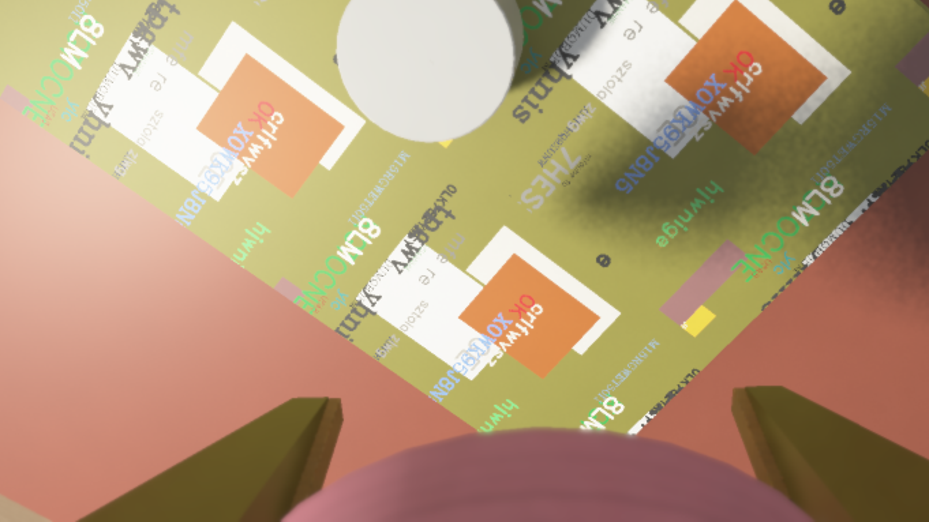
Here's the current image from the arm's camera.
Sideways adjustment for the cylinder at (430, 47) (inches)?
Maybe 0.8 in to the left.
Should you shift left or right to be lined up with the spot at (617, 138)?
Right!
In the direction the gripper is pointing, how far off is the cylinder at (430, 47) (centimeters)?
Roughly 3.8 cm.
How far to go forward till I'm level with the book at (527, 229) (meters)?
0.062 m forward.
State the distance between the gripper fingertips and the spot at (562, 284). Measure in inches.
I'd put it at 2.4 in.
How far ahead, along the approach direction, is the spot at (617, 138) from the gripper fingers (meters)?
Close to 0.062 m.
